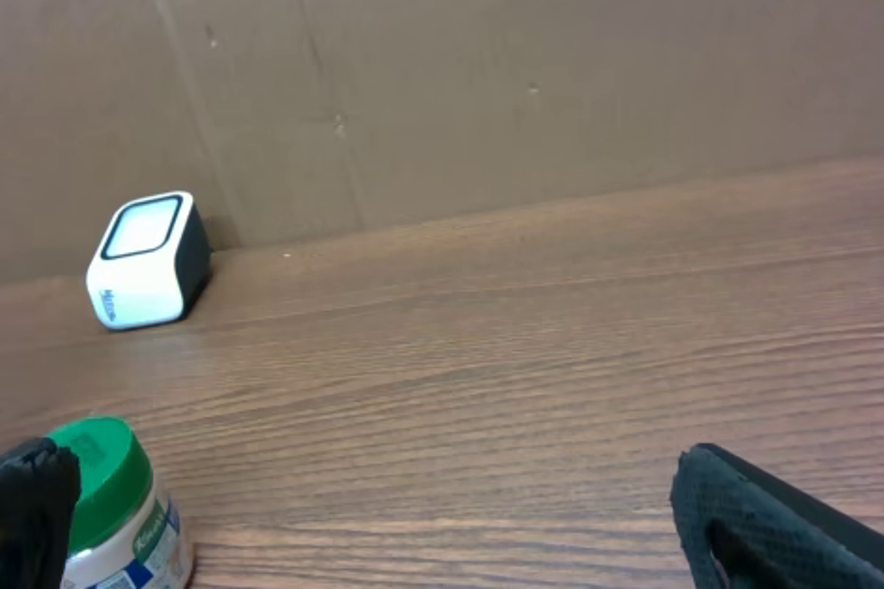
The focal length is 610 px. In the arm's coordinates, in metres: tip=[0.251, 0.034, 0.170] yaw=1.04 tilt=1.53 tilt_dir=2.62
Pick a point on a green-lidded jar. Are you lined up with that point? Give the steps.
Green-lidded jar: pixel (128, 545)
Going straight down, the gripper lands: below the image
Offset right in the image ≈ -0.148 m
Offset up in the image ≈ 0.108 m
Image right, in the arm's axes = (cos(yaw), sin(yaw)) = (cos(1.04), sin(1.04)) = (0.506, 0.862)
Image up, in the arm's axes = (-sin(yaw), cos(yaw)) = (-0.862, 0.506)
Move = offset right × image right + offset up × image up = -0.148 × (0.506, 0.862) + 0.108 × (-0.862, 0.506) = (-0.168, -0.073) m
Goal = tip + move = (0.251, 0.034) + (-0.168, -0.073) = (0.083, -0.039) m
Distance to move = √((-0.168)² + (-0.073)²) = 0.183 m
Lined up (within 0.02 m)? 0.183 ≥ 0.02, so no
